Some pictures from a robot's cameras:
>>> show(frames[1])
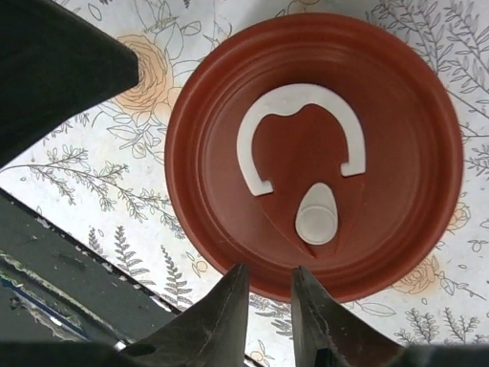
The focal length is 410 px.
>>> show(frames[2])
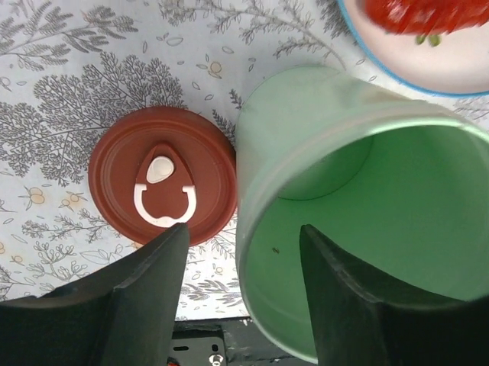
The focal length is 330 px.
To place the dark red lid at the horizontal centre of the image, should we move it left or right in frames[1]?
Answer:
left
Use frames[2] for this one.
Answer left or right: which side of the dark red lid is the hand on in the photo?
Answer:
right
